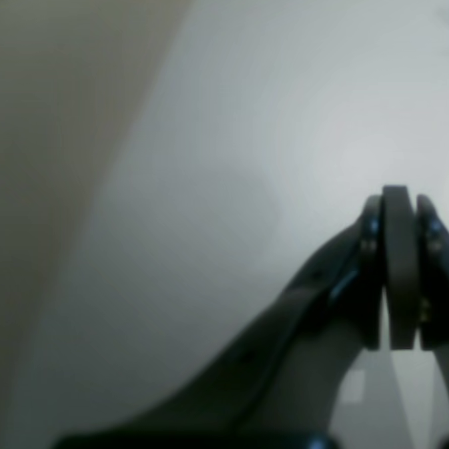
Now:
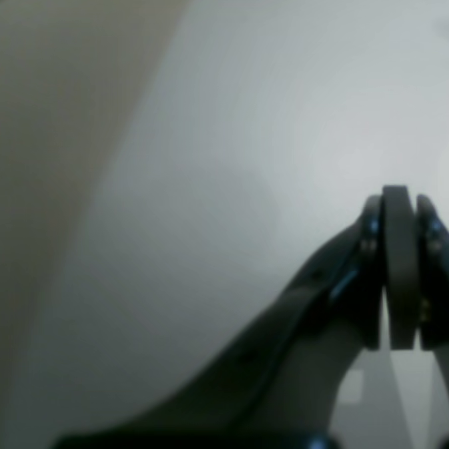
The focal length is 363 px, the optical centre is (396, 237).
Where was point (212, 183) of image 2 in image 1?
[214, 176]
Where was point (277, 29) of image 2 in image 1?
[277, 20]
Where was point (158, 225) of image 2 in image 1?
[160, 218]
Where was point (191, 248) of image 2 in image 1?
[193, 241]
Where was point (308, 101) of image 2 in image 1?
[309, 93]
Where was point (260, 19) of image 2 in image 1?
[260, 10]
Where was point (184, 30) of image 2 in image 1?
[184, 22]
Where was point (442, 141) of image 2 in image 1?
[444, 132]
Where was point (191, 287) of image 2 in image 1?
[194, 280]
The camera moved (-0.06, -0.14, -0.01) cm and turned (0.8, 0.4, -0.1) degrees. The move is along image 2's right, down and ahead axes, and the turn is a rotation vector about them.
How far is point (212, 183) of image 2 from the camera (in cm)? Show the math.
Match in image 1: (214, 176)
Lens distortion: small
Corrected for the turn = (214, 176) rotated by (-0.8, -0.4, 0.1) degrees = (211, 181)
Shift in y = 181 − 183 = -2 px, too small to triangulate
Depth ≈ 20.6 cm
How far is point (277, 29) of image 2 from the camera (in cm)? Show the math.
Match in image 1: (277, 20)
Lens distortion: small
Corrected for the turn = (277, 20) rotated by (-0.8, -0.4, 0.1) degrees = (276, 26)
Shift in y = 26 − 29 = -3 px, too small to triangulate
Depth ≈ 21.0 cm
